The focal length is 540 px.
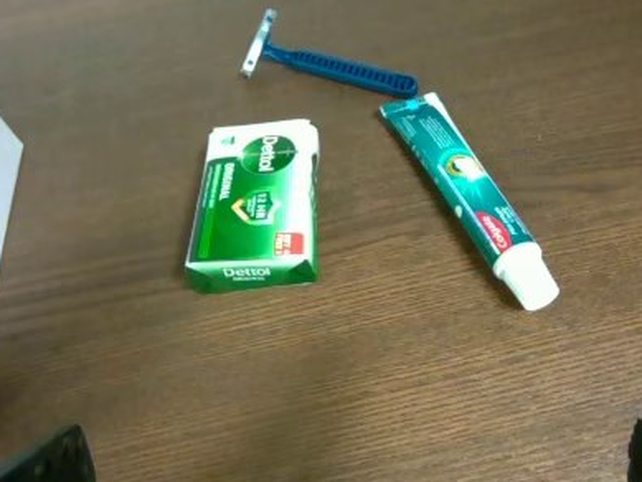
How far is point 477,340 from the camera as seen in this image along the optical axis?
225mm

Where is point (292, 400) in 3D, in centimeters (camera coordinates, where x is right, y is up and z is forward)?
(-1.1, -6.6, 22.2)

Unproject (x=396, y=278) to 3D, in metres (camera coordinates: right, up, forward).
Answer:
(0.036, -0.018, 0.250)

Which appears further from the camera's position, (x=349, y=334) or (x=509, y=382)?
(x=349, y=334)

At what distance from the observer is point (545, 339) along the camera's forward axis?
0.221 metres

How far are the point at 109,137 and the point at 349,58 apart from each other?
0.159m

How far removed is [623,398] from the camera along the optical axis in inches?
7.95

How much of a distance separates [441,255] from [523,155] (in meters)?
0.079

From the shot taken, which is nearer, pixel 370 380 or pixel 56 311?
pixel 370 380

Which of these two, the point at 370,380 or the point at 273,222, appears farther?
the point at 273,222

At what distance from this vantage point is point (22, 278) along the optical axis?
11.08 inches

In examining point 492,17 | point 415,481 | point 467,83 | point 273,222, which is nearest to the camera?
point 415,481

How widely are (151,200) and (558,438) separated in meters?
0.233

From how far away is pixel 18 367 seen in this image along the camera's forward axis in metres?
0.250

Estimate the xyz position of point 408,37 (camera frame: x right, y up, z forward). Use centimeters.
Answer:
(5.9, 13.6, 35.8)

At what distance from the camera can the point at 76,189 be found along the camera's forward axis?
0.314 meters

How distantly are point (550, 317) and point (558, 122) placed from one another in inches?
4.89

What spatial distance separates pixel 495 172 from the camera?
279mm

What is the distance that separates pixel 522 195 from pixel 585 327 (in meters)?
0.076

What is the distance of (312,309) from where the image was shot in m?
0.246

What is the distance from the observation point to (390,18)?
37.3cm

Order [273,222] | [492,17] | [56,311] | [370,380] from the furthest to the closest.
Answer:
[492,17] > [56,311] > [273,222] > [370,380]

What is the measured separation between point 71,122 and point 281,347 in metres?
0.219
